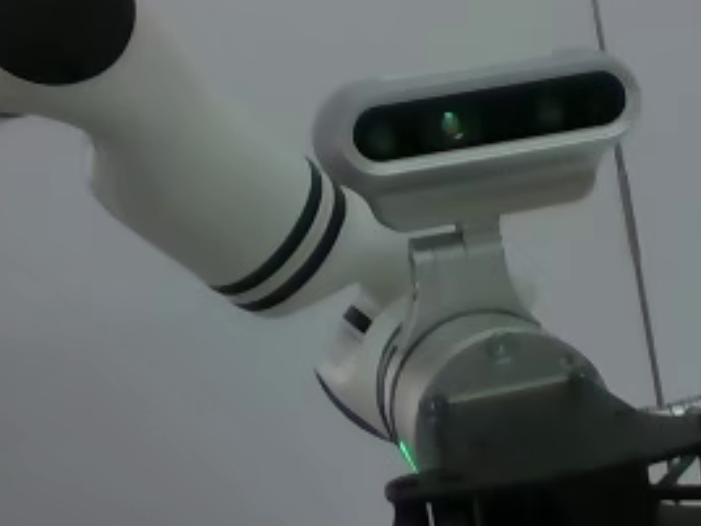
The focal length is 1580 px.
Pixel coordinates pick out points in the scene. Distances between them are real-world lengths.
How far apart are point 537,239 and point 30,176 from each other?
26.5cm

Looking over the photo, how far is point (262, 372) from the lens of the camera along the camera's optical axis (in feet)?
2.733

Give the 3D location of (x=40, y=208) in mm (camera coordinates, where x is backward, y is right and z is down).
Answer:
(-827, -159, -28)

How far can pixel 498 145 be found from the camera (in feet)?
1.501

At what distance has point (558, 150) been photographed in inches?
18.14

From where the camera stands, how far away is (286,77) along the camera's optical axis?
824mm

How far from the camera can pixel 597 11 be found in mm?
819

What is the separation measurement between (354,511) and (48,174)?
237 mm

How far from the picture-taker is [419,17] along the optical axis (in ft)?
2.689

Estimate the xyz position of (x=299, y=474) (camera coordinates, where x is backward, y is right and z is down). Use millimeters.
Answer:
(-838, -27, 112)

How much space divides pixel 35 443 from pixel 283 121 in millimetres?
212

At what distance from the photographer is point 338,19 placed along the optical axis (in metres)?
0.820

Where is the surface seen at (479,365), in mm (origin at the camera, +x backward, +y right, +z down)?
(-452, 37, 29)

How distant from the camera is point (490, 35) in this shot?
820 mm

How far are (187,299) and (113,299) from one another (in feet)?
0.123

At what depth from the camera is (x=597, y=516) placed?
1.311 feet
